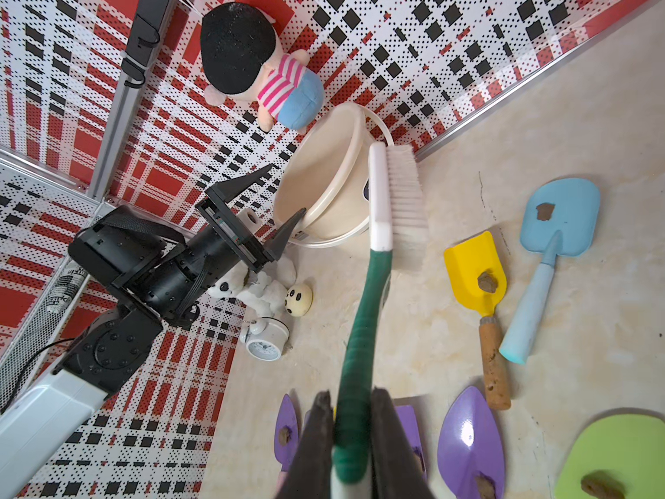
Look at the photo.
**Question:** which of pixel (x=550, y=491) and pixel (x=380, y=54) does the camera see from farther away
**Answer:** Pixel (x=380, y=54)

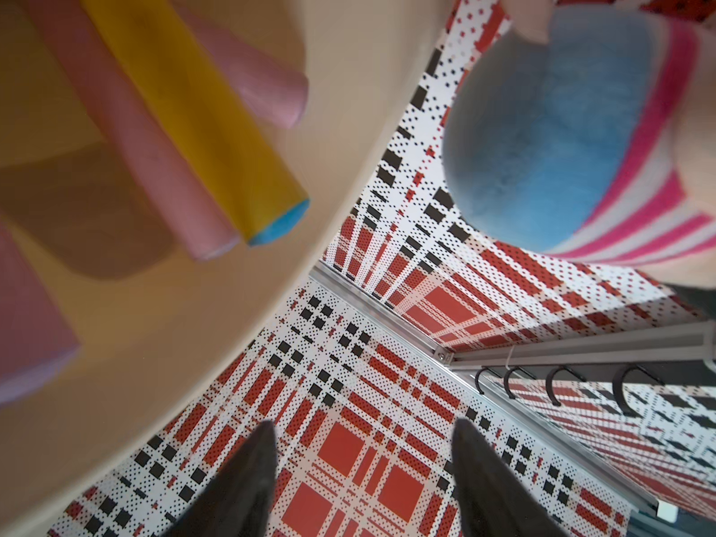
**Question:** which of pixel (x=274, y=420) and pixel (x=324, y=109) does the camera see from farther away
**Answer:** Pixel (x=274, y=420)

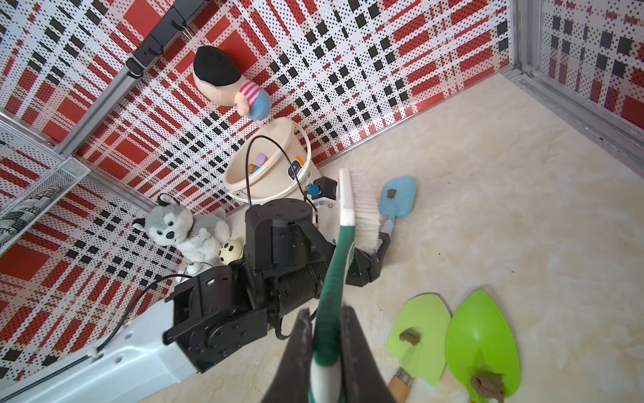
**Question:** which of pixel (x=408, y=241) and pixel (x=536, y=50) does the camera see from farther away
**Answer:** Pixel (x=536, y=50)

